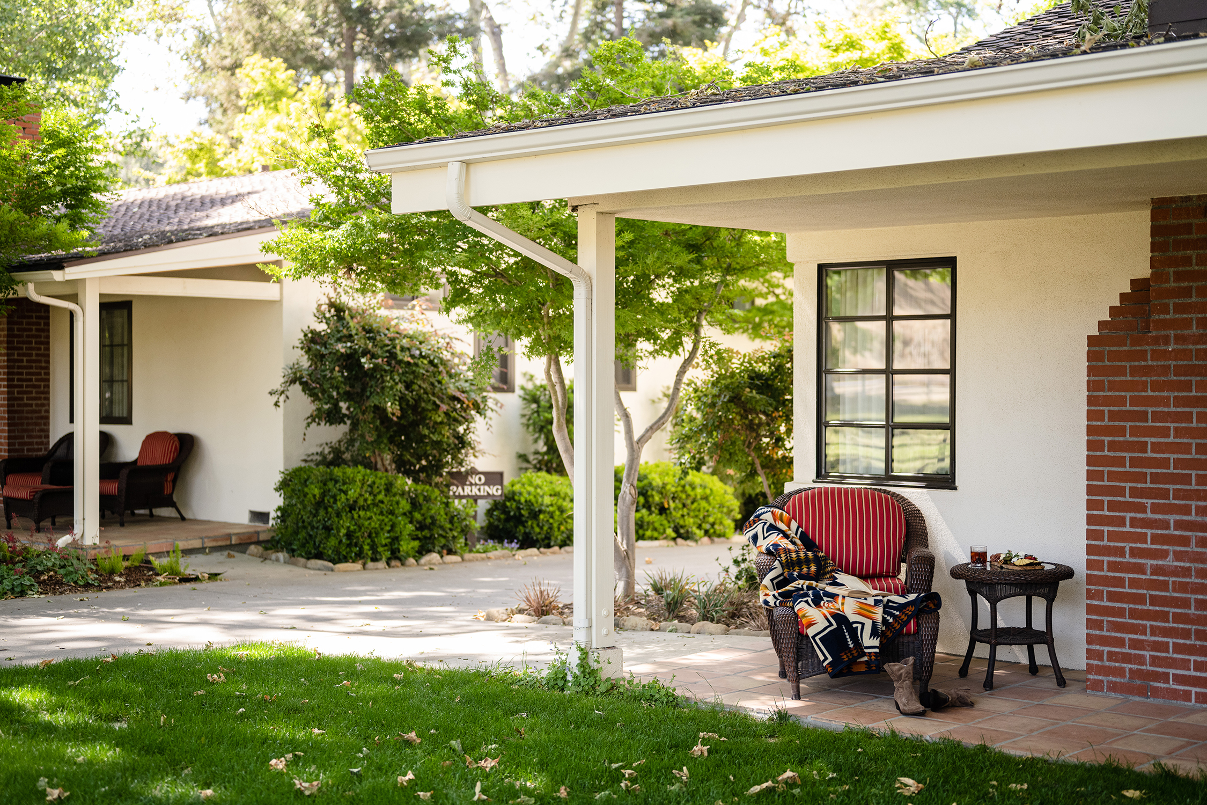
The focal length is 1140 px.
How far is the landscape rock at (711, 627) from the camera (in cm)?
784.0
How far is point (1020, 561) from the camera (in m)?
6.305
